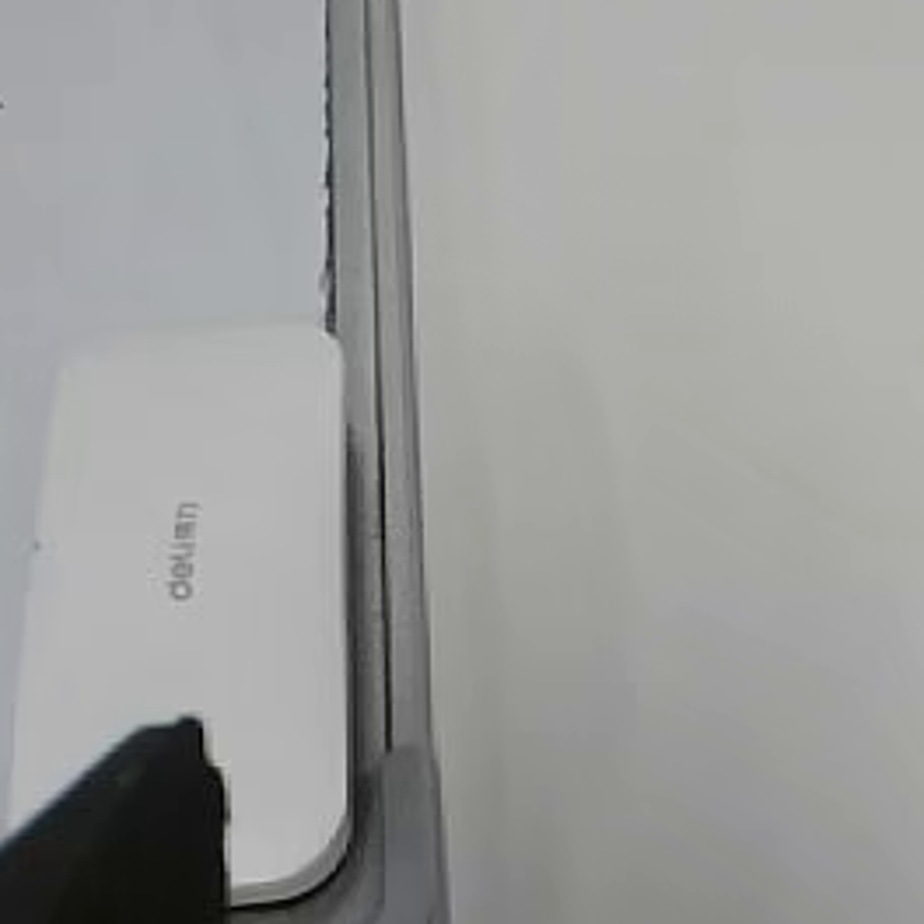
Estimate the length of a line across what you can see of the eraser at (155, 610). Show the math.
Physical span ≈ 6.0 cm
Endpoints: (26, 610), (344, 610)
Apparent span = 344 − 26 = 318 px
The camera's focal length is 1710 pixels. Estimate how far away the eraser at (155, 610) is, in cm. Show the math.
Depth = focal length × physical span / apparent span = 1710 × 6.0 / 318 = 32.3 cm
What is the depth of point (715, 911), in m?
0.341
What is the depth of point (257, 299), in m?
0.419
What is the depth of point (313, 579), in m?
0.335
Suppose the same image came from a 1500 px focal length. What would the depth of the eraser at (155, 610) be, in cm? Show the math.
Depth = focal length × physical span / apparent span = 1500 × 6.0 / 318 = 28.3 cm
